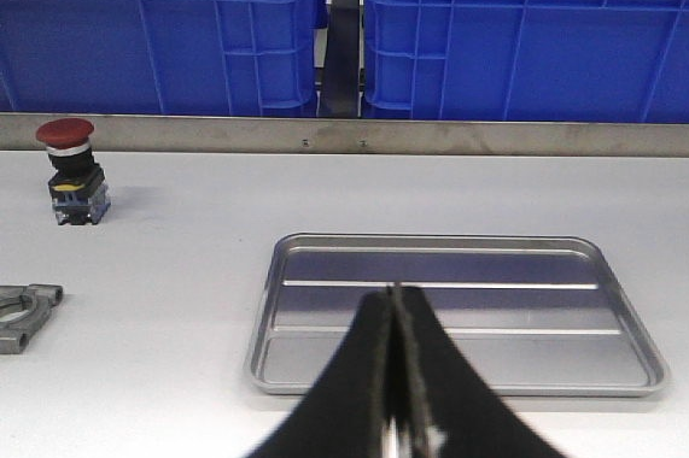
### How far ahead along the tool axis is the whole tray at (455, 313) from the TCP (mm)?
It's 228mm.

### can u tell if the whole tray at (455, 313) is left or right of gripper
right

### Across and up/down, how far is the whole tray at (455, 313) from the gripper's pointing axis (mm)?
Go 42mm to the right and 148mm down.

